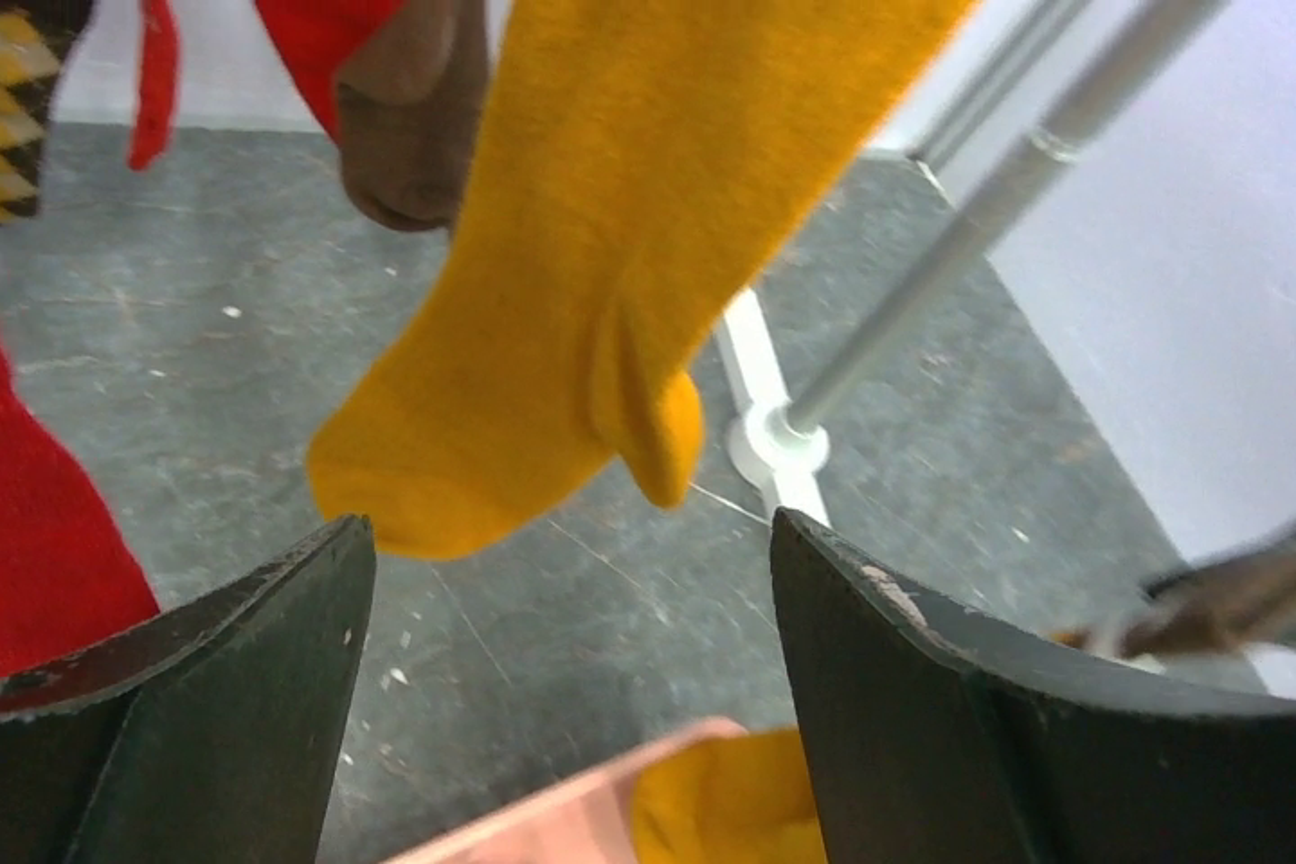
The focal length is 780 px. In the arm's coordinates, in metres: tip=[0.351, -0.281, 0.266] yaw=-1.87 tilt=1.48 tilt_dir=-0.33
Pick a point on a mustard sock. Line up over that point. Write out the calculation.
Mustard sock: pixel (724, 810)
Where the gripper would land: (405, 773)
Offset right in the image ~ 0.105 m
Offset up in the image ~ -0.026 m
Image right, in the arm's axes = (cos(yaw), sin(yaw)) = (cos(-1.87), sin(-1.87)) = (-0.295, -0.956)
Image up, in the arm's axes = (-sin(yaw), cos(yaw)) = (0.956, -0.295)
Move = offset right * image right + offset up * image up = 0.105 * (-0.295, -0.956) + (-0.026) * (0.956, -0.295) = (-0.056, -0.093) m
Goal = tip + move = (0.351, -0.281) + (-0.056, -0.093) = (0.295, -0.374) m
Distance to move = sqrt((-0.056)**2 + (-0.093)**2) = 0.109 m
Lined up to begin with (within 0.02 m)? 0.109 >= 0.02, so no
